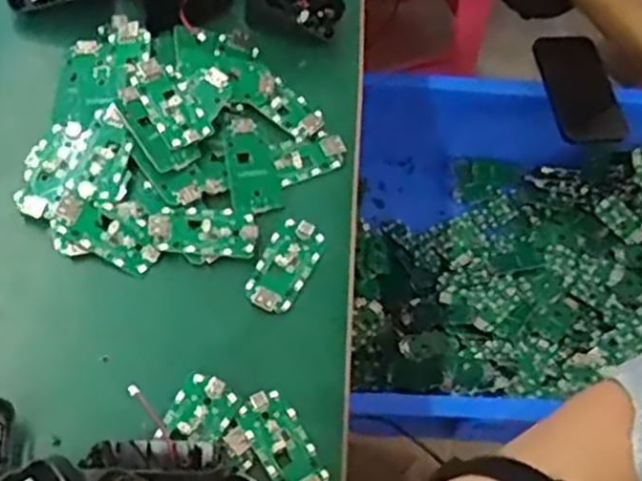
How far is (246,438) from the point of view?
39.2cm

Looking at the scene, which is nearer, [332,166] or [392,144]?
[332,166]

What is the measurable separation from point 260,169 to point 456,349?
0.404 m

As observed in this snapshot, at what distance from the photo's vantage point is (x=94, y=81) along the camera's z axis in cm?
47.3

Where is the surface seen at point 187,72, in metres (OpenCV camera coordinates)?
(-0.087, -0.110, 0.480)

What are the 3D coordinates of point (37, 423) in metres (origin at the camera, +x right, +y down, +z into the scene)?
(-0.151, 0.098, 0.383)

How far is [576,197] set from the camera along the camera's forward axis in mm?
944

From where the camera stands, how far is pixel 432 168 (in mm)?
951

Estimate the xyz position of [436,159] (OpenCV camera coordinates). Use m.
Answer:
(0.146, -0.102, 0.947)

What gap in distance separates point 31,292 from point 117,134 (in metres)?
0.111

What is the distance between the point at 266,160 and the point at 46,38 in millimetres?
173

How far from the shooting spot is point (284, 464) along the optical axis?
15.40 inches

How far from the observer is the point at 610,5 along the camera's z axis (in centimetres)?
96.6

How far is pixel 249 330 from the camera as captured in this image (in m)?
0.425

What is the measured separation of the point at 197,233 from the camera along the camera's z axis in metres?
0.443

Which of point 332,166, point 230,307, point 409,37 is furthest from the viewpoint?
point 409,37

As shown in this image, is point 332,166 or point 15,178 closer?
point 15,178

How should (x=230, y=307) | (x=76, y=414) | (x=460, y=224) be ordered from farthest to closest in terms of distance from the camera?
(x=460, y=224)
(x=230, y=307)
(x=76, y=414)

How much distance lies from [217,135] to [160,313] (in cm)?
12.5

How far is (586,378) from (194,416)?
535 mm

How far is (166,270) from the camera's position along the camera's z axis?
0.434 meters

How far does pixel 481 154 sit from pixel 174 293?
1.991 ft
